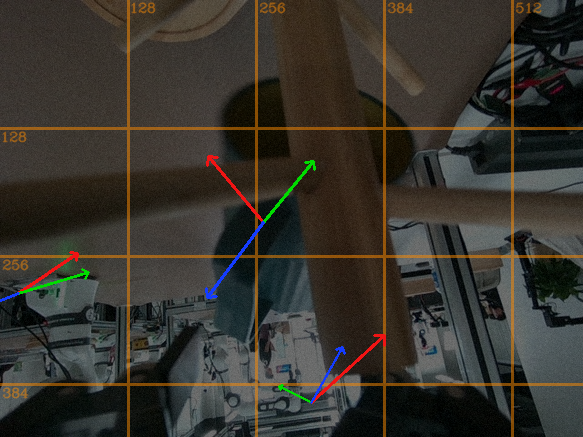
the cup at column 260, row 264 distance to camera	118 mm
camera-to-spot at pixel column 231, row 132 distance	142 mm
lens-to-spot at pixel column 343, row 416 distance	89 mm
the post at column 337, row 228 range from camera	91 mm
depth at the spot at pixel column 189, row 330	153 mm
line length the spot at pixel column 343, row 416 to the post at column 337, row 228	48 mm
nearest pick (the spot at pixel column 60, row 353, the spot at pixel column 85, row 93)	The spot at pixel column 85, row 93
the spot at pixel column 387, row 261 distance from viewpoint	91 mm
